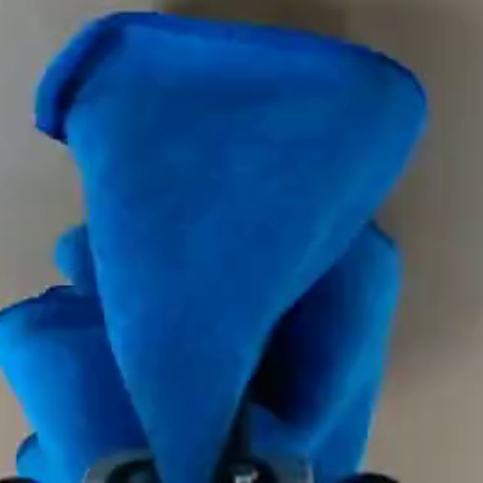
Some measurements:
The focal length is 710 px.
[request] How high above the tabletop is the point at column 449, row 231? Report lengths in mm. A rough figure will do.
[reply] 0 mm
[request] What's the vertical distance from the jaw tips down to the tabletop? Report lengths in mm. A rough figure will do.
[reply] 108 mm
